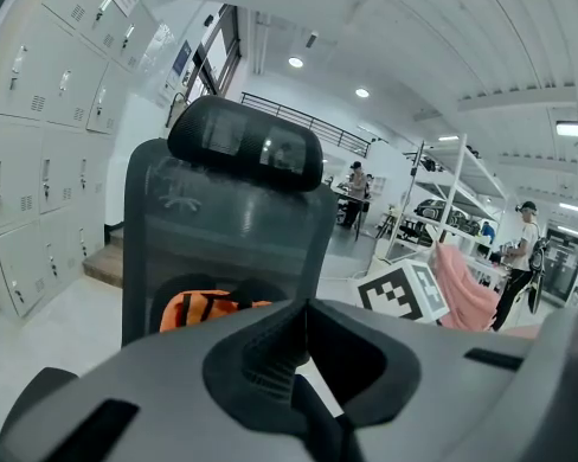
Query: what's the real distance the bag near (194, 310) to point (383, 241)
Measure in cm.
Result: 223.8 centimetres
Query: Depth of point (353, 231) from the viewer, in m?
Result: 3.842 metres
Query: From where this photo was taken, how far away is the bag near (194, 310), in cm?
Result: 25.3 centimetres
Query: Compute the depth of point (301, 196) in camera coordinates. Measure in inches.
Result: 18.2 inches
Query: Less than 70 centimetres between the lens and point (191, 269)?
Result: yes
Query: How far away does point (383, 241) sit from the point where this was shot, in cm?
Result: 206.5 centimetres
